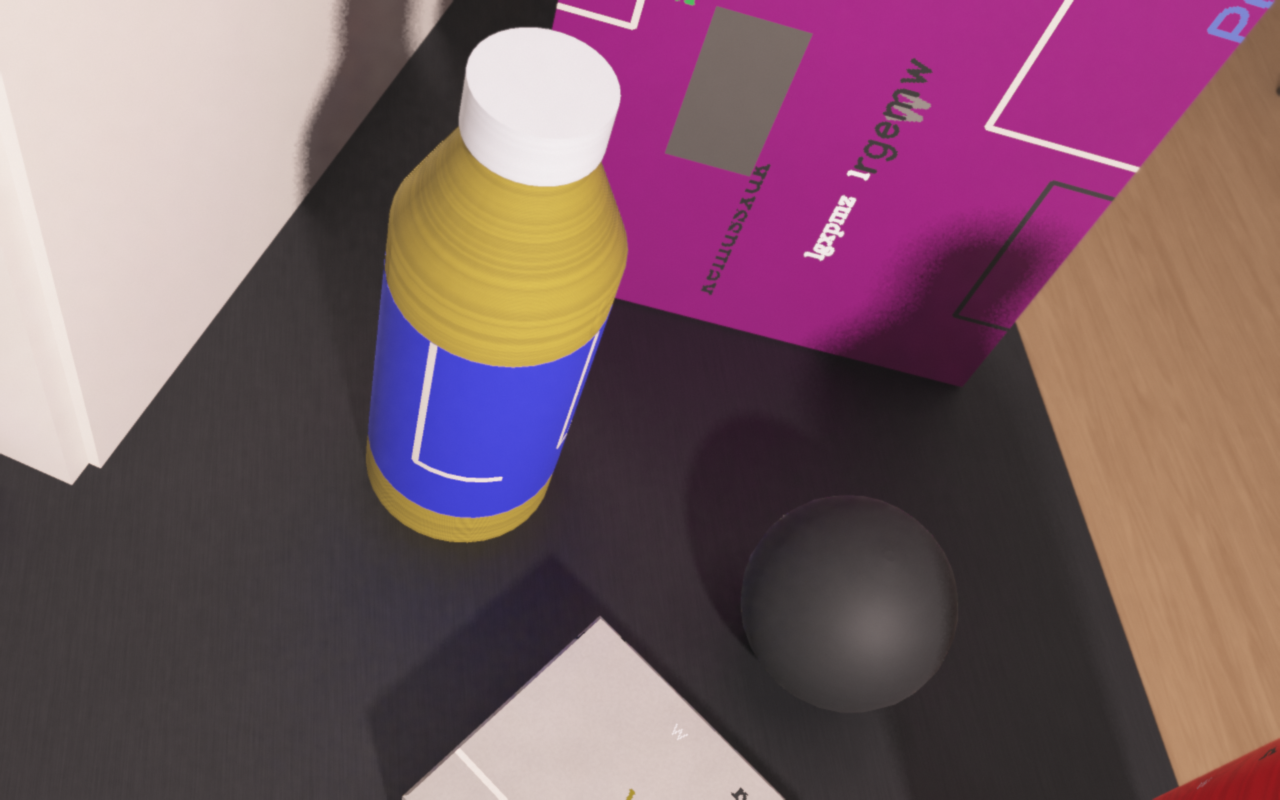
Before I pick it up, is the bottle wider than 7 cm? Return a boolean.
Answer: False
